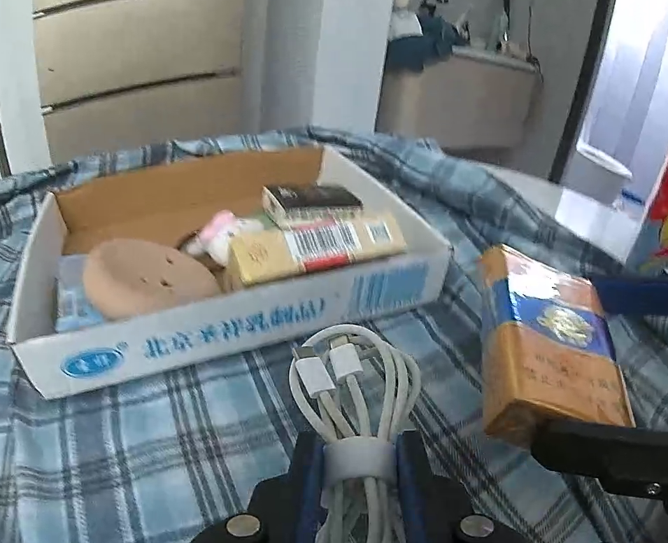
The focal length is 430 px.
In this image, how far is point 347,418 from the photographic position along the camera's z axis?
0.456 ft

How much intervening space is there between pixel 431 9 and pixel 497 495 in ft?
6.399

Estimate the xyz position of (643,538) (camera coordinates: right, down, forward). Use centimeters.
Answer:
(14.4, 11.8, 13.0)

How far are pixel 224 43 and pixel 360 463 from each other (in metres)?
1.099

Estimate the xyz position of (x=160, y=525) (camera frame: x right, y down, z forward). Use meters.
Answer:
(-0.070, 0.095, 0.136)

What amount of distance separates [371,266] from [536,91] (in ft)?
6.000

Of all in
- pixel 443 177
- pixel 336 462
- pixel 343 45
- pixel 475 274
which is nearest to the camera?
pixel 336 462

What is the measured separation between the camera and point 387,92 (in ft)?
4.653

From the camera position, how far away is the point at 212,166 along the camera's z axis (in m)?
0.336

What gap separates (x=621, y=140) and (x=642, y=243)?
3.220 meters

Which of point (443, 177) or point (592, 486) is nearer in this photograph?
point (592, 486)

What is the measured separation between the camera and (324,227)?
0.211 meters

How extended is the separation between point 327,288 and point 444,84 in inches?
56.10

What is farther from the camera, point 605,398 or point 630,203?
point 630,203

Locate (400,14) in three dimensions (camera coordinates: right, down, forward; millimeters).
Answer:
(202, -863, 1233)

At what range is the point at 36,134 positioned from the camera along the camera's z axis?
1.200 m

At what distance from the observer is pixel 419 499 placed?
8.5 cm

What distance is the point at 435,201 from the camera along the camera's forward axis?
37.8 centimetres

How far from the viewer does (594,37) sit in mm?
1466

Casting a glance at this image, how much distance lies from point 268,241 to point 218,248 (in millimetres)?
75

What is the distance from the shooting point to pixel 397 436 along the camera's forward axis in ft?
0.386

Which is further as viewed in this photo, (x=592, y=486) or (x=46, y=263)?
(x=46, y=263)

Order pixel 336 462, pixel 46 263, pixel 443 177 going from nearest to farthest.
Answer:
pixel 336 462
pixel 46 263
pixel 443 177
